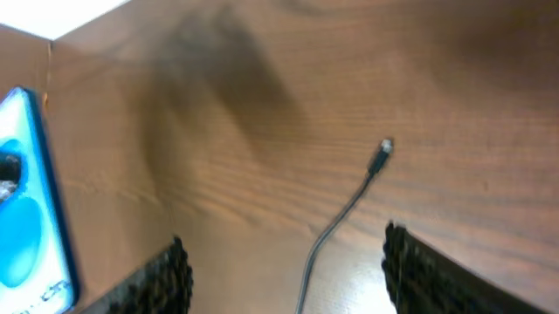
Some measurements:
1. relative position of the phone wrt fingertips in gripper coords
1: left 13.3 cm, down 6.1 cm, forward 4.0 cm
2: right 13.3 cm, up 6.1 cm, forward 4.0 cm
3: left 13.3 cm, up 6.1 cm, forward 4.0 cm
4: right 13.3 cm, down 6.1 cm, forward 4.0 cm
1
